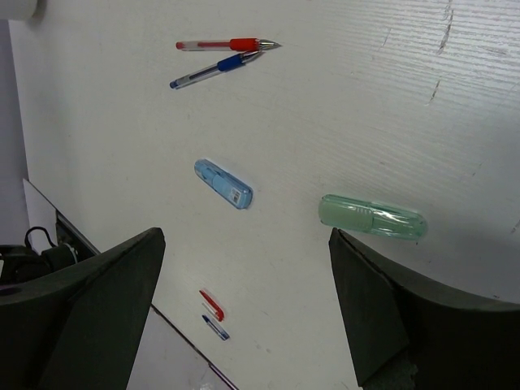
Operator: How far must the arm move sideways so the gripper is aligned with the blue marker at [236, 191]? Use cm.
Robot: It comes to 2.1 centimetres left.
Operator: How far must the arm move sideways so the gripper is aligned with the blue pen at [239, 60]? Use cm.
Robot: It comes to 1.6 centimetres left.
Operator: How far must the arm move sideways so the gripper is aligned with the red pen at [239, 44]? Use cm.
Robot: It comes to 1.5 centimetres left.
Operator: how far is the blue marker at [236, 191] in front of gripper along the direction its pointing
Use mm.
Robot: About 142 millimetres along the axis.
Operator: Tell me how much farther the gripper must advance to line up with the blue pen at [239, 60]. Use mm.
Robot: Looks like 218 millimetres.
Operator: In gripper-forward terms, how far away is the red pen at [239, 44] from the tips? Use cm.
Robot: Approximately 22.4 centimetres.
